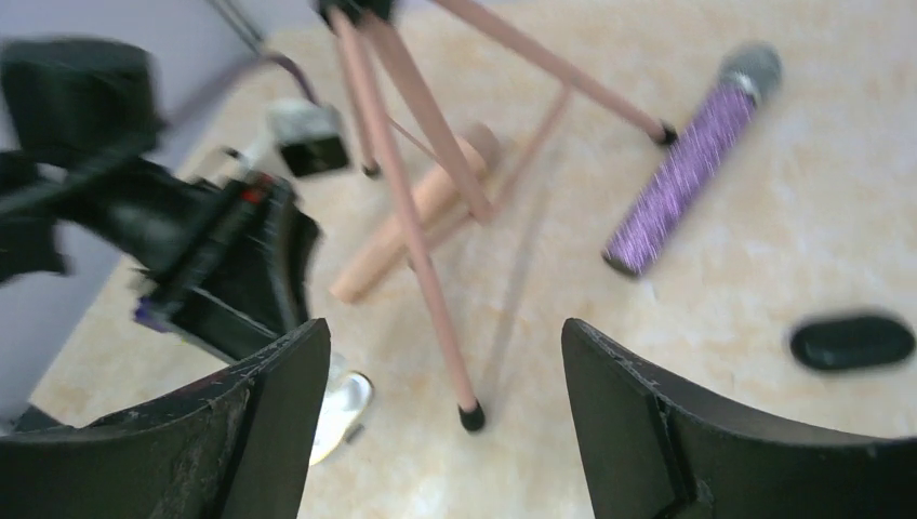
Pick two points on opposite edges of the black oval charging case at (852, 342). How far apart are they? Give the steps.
Real size ≈ 3.6 cm
Edge pixels: (848, 314), (857, 369)
Size in pixels = √((857 - 848)² + (369 - 314)²) = 56 px
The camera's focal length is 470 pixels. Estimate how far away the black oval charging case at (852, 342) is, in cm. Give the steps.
Depth = focal length × real size / size in pixels = 470 × 3.6 / 56 = 30.2 cm
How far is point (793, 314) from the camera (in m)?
0.340
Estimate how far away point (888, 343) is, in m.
0.293
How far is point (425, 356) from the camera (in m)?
0.431
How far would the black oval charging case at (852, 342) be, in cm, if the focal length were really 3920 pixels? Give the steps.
Depth = focal length × real size / size in pixels = 3920 × 3.6 / 56 = 252.0 cm
